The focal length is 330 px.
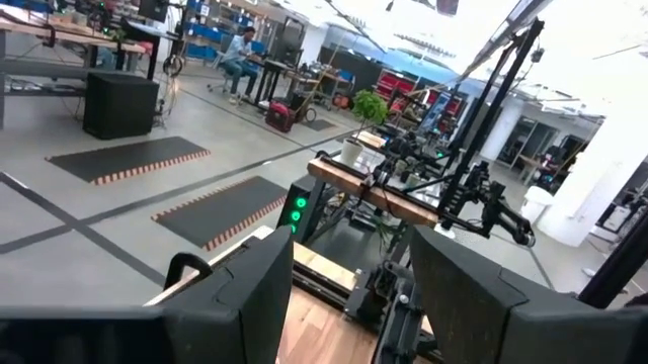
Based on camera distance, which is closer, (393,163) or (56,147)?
(393,163)

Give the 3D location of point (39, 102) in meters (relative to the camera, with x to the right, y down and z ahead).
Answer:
(-3.116, -0.896, 3.530)

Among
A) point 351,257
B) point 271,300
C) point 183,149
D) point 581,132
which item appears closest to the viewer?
point 271,300

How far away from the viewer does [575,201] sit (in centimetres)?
488.9

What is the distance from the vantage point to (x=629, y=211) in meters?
5.487

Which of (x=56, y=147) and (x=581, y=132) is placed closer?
(x=56, y=147)

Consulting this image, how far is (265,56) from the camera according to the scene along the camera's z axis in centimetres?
560.3

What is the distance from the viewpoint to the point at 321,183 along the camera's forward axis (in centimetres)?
219.6

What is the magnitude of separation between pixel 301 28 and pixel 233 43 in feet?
3.805

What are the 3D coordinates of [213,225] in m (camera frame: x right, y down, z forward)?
(-0.898, 0.328, 2.604)

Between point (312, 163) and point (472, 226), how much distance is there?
972 millimetres

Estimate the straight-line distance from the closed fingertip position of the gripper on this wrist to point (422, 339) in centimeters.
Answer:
78.6

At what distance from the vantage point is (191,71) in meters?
6.165

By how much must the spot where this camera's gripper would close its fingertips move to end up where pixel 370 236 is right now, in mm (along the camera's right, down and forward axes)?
(403, 463, 2977)

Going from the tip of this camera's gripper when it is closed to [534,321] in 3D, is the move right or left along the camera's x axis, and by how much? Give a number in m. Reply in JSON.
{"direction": "right", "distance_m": 0.024}

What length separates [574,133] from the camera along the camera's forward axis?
5.171 m

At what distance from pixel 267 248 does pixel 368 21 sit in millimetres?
5880

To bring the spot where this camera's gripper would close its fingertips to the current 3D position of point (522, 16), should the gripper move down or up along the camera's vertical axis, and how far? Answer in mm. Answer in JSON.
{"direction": "up", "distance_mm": 1444}

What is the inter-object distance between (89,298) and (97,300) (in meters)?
0.038

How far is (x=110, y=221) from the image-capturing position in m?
2.236

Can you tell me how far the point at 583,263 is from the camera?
15.910 ft

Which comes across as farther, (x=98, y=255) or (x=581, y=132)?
(x=581, y=132)

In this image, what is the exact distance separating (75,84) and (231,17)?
108.07 inches

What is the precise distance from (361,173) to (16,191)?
2313mm

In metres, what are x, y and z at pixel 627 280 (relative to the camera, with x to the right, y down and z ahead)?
(0.548, 0.175, 0.591)

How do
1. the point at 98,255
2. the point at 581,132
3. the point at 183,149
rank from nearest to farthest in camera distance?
the point at 98,255 → the point at 183,149 → the point at 581,132

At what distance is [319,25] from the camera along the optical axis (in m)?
5.527
